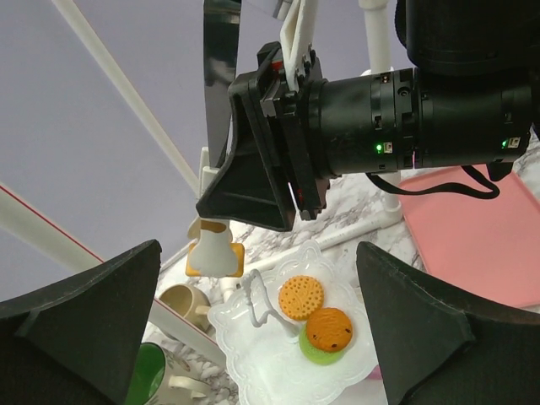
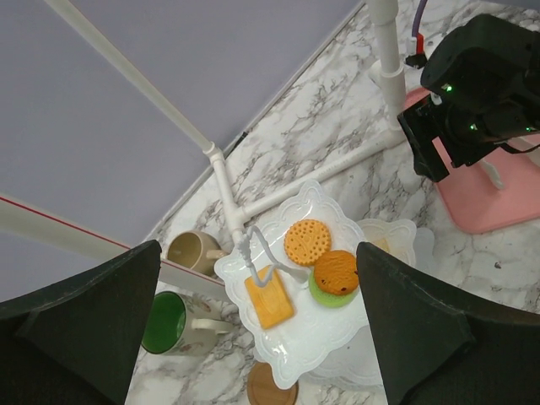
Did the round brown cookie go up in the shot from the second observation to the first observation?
No.
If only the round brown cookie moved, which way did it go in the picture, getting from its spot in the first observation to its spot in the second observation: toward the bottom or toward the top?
Toward the top.
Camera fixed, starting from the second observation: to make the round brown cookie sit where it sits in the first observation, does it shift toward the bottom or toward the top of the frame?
Toward the bottom.
